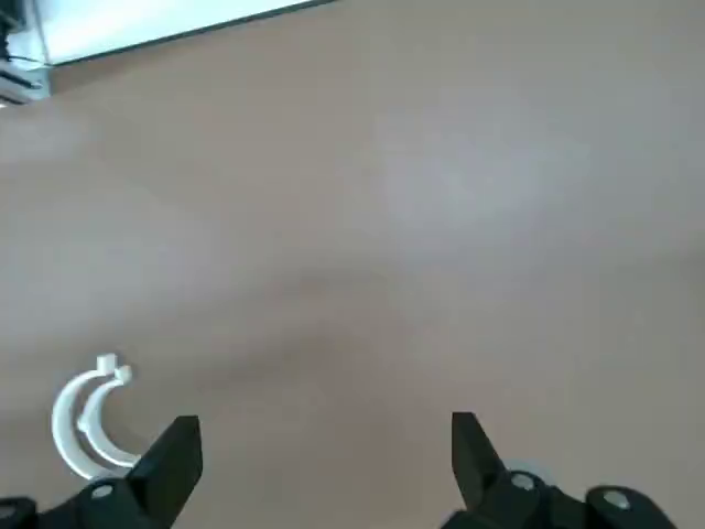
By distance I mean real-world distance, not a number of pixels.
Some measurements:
- direct distance the spot at pixel <570, 58>–the spot at pixel <80, 43>: 62.6 cm
- measured depth of the spot at pixel <570, 58>: 52.0 cm
- the spot at pixel <464, 277> z-depth: 54.9 cm
- the spot at pixel <494, 352> camera depth: 55.3 cm
- 3D dist the spot at pixel <681, 180> to the spot at pixel <249, 104>: 55.0 cm
- the spot at pixel <424, 83> camera depth: 53.5 cm
- depth at the spot at pixel <249, 104>: 55.2 cm
- the spot at pixel <80, 43> camera distance: 55.5 cm
